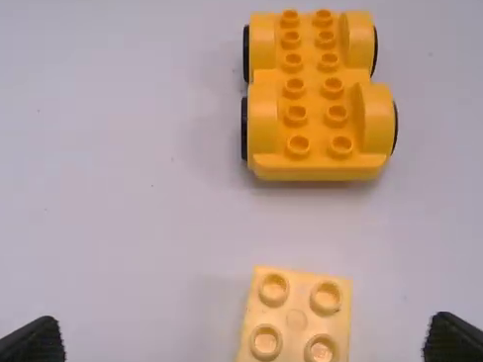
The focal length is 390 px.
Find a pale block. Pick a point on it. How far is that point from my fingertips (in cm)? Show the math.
Where the fingertips would meet: pixel (245, 336), depth ~ 9.5 cm
Pale block: pixel (294, 351), depth ~ 10.0 cm
Ahead = object depth - fingertip depth = 10.0 - 9.5 = 0.5 cm
Right of the fingertips ~ 1.3 cm
Down from the fingertips ~ 0.6 cm
Total distance = sqrt(ahead**2 + right**2 + down**2) = sqrt(0.5**2 + 1.3**2 + 0.6**2) = 1.5 cm
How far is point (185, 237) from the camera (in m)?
0.153
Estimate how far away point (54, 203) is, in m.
0.164
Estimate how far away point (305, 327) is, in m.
0.103
